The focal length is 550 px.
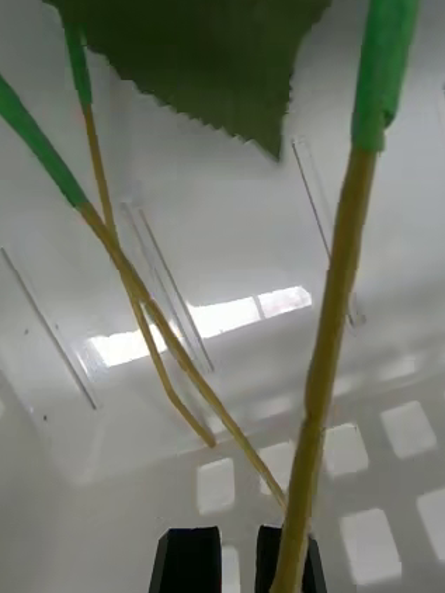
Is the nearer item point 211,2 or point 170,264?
point 211,2

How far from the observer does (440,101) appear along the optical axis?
0.571ft

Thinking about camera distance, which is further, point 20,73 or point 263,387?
point 263,387

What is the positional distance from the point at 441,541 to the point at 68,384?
0.148 meters

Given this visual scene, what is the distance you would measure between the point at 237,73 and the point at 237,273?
0.071 meters

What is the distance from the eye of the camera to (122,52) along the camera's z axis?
16.0 cm

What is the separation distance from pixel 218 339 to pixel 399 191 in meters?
0.087

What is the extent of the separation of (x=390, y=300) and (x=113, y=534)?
0.141m

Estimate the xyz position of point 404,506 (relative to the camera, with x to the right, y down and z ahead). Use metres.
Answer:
(0.060, 0.069, 0.181)

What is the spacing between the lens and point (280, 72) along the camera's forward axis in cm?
16.8

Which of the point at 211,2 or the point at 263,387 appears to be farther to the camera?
the point at 263,387

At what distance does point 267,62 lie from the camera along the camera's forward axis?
0.165 metres

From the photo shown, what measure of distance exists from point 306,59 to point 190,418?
5.74 inches

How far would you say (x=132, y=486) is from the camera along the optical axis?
0.772 ft

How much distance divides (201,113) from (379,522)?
14.5 cm

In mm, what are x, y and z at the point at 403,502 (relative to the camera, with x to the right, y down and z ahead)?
(60, 68, 183)

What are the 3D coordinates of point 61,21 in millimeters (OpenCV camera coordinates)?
(-49, -83, 163)

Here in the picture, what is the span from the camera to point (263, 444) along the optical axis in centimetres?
22.4

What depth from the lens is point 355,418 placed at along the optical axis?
216 millimetres

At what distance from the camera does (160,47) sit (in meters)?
0.158

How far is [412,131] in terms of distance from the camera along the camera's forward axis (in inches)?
7.04
